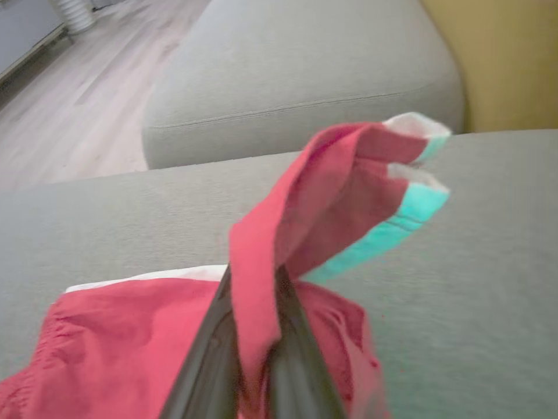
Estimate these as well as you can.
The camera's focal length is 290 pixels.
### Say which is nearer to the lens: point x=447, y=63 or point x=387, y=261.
point x=387, y=261

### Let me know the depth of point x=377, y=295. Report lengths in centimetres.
20.2 centimetres

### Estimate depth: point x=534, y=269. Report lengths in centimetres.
20.1 centimetres

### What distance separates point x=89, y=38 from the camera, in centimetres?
247.8 centimetres

